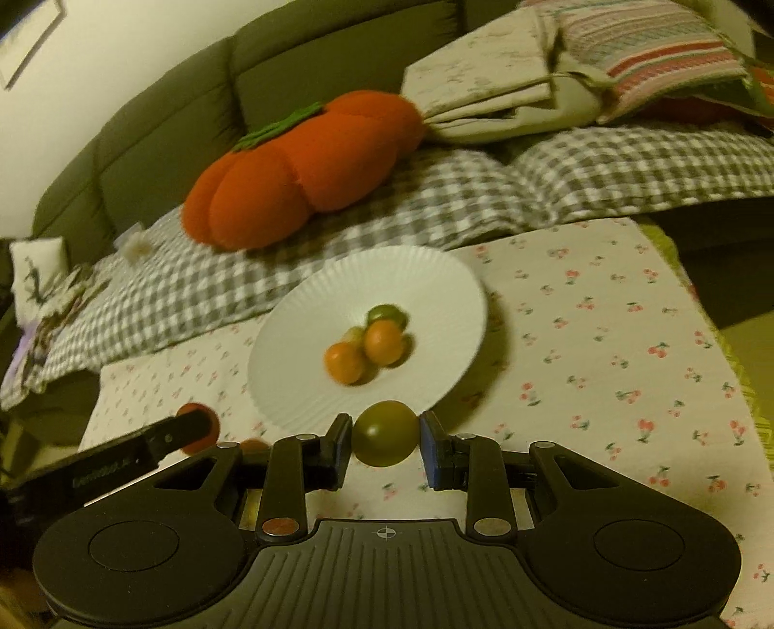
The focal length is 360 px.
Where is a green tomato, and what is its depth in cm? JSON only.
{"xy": [385, 433], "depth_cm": 13.1}
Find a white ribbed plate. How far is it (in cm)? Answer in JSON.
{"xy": [441, 295], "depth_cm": 30.6}
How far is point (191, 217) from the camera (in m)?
0.403
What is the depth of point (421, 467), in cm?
23.7
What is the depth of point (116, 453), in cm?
11.8
